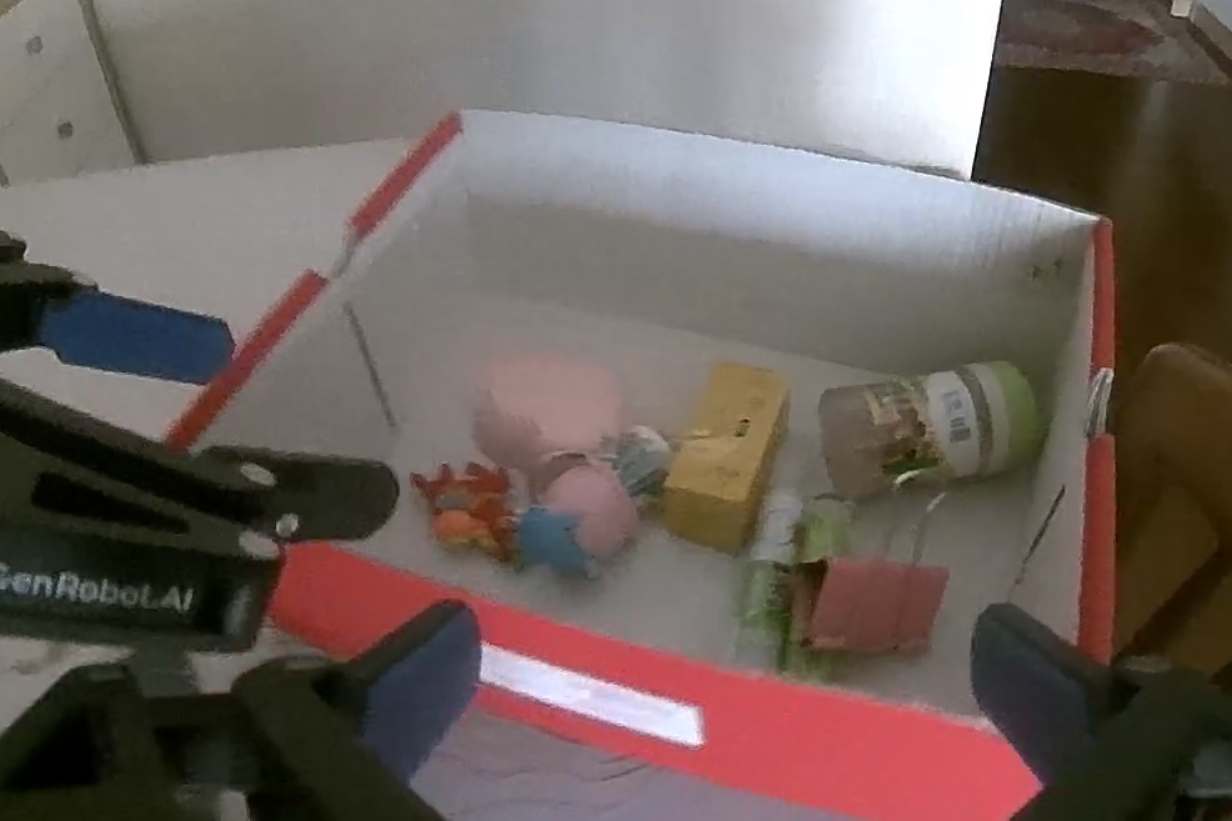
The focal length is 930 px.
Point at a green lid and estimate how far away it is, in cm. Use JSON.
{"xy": [1017, 411], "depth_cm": 35.1}
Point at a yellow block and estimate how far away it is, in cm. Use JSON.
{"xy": [731, 454], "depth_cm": 34.6}
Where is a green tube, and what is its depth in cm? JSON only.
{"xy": [767, 571], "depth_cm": 33.0}
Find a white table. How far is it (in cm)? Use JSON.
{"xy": [126, 196], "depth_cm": 53.0}
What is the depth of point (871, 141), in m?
1.324
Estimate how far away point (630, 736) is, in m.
0.275
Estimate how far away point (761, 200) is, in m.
0.372
